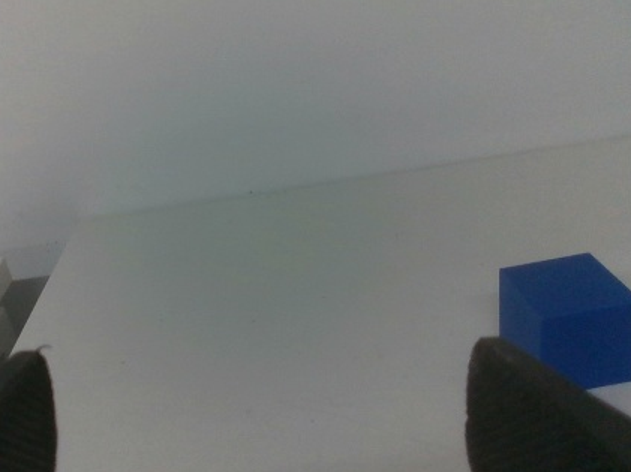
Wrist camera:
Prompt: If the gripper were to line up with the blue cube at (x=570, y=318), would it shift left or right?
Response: Right.

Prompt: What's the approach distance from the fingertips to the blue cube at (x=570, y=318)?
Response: Roughly 190 mm ahead of the tips.

